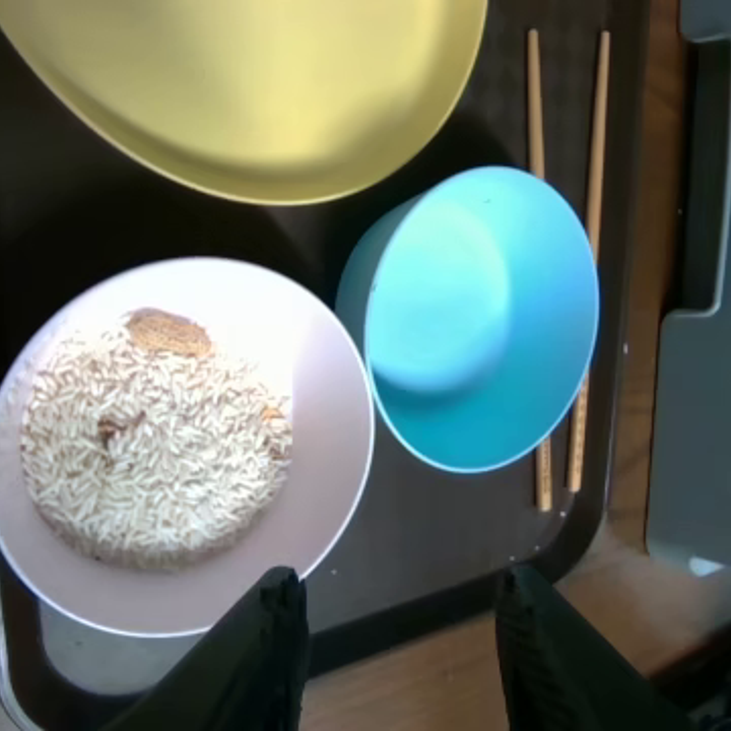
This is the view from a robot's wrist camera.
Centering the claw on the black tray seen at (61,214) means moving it 4.2 inches to the left and 0.9 inches up.
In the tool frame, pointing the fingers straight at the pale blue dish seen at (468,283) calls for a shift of 1.3 inches to the right and 1.1 inches down.
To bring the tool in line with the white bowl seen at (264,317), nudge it left.
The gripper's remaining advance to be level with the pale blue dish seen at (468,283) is 8.6 inches.
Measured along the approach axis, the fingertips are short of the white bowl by 5.9 inches.
